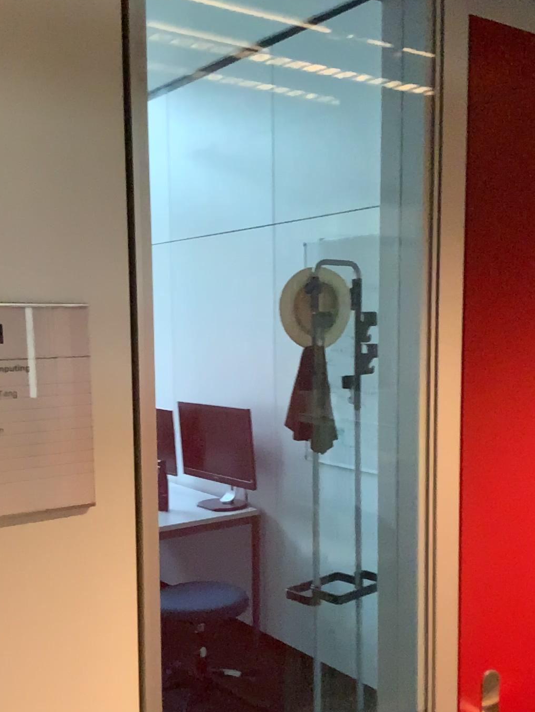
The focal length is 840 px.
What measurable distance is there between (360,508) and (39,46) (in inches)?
121

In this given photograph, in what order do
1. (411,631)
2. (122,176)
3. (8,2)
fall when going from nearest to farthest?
(8,2) → (122,176) → (411,631)

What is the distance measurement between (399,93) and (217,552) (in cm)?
345

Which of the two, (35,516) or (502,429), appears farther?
(502,429)

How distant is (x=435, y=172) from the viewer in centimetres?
118

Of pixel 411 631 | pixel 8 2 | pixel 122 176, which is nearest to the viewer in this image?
pixel 8 2

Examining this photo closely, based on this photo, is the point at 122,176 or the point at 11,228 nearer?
the point at 11,228

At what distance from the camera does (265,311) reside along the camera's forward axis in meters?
4.27

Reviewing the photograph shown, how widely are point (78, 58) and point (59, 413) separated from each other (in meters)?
0.36

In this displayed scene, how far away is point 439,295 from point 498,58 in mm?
361

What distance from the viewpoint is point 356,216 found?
3.63m

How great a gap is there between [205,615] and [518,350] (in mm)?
2413

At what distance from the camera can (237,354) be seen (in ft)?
14.7

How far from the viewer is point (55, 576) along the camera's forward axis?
864mm

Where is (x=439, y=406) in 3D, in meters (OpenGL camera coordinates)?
(0.24, -0.07, -1.19)

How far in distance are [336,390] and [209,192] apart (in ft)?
6.26

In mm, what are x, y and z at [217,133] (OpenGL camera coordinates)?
(-269, 1196, -4591)

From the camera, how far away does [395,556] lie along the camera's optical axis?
4.06ft

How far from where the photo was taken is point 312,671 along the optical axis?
392 centimetres

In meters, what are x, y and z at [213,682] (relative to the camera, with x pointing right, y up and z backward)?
(-0.19, -1.13, -2.84)

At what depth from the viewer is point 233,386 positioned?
450 cm

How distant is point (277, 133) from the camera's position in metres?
4.11
